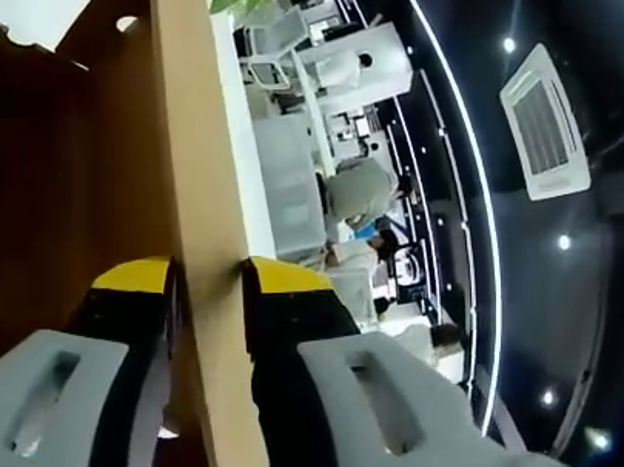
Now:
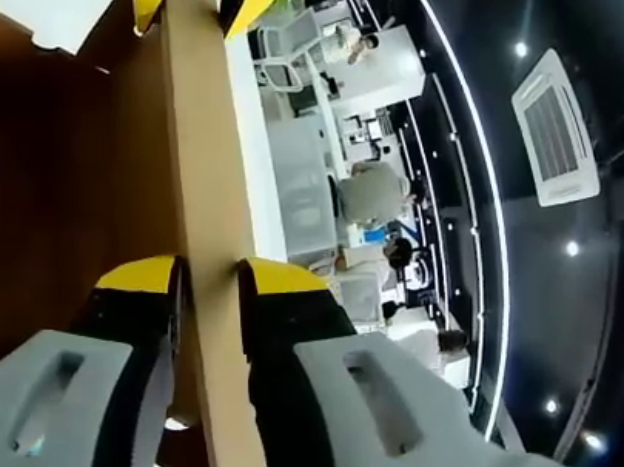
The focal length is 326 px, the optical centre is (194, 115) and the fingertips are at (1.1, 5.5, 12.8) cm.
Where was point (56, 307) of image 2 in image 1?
[36, 309]
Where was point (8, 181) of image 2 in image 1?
out of view
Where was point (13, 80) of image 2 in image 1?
out of view
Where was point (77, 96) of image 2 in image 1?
[56, 94]
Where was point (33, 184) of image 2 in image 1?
[10, 183]
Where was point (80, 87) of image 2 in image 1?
[60, 85]
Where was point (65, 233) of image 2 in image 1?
[44, 234]
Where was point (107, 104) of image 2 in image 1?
[88, 102]
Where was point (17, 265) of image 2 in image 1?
out of view
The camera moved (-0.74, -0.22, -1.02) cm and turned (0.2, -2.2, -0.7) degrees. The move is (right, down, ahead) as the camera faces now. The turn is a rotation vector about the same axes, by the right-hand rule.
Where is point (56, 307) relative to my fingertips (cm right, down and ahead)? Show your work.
Same point in image 1: (36, 309)
Lens distortion: too large to triangulate
Depth: about 25.0 cm
Right of the camera: about -13.2 cm
Down from the camera: about 18.4 cm
From the fingertips = (right, down, depth) - fingertips = (-13.2, 18.4, 25.0) - (1.1, 5.5, 12.8) = (-14.3, 12.9, 12.2) cm
Is that point where the fingertips would close? no
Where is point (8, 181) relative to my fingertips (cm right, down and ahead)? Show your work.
Same point in image 1: out of view, so can't triangulate
Depth: about 26.8 cm
Right of the camera: about -17.6 cm
Down from the camera: about 6.3 cm
From the fingertips = (right, down, depth) - fingertips = (-17.6, 6.3, 26.8) - (1.1, 5.5, 12.8) = (-18.7, 0.8, 14.0) cm
Is that point where the fingertips would close? no
